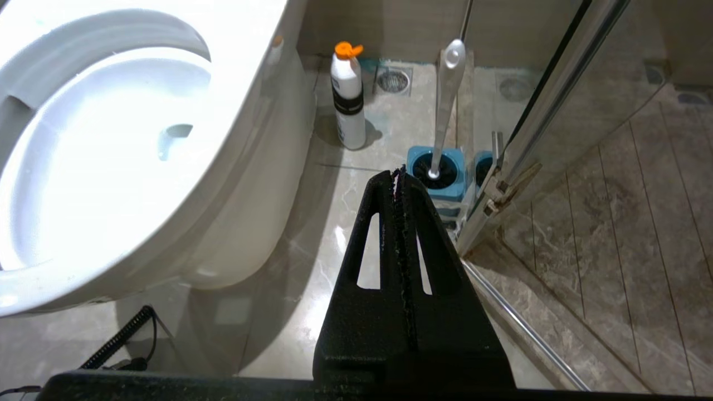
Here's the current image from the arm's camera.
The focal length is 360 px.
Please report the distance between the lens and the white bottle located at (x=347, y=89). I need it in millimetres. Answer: 702 millimetres
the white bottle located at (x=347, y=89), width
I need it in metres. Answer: 0.060 metres
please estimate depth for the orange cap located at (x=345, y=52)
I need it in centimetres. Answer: 65.0 centimetres
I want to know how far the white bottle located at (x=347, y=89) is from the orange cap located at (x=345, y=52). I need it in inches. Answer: 2.9 inches
